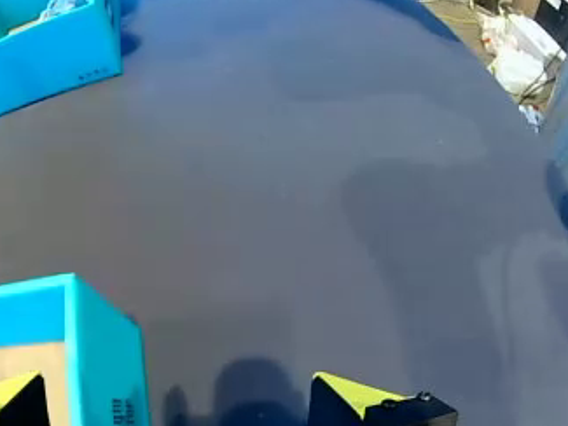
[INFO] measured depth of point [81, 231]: 37.7 centimetres
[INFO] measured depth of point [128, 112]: 47.7 centimetres
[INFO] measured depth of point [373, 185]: 42.8 centimetres
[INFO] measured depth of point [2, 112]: 48.0 centimetres
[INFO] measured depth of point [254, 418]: 29.4 centimetres
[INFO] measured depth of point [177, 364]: 31.3 centimetres
